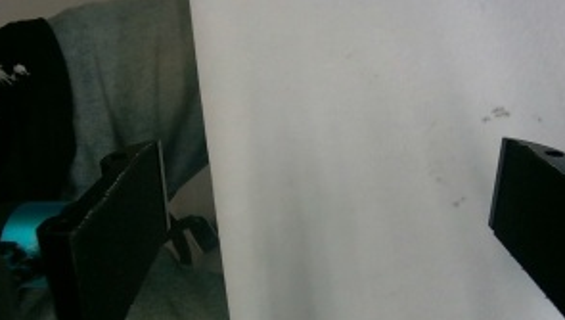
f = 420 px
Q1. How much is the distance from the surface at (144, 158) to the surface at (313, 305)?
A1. 142mm

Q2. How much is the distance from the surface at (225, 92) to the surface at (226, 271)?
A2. 102mm

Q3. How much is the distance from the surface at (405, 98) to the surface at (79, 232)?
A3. 208mm

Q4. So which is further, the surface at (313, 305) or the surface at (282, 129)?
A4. the surface at (282, 129)

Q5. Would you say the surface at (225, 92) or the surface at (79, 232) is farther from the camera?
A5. the surface at (225, 92)

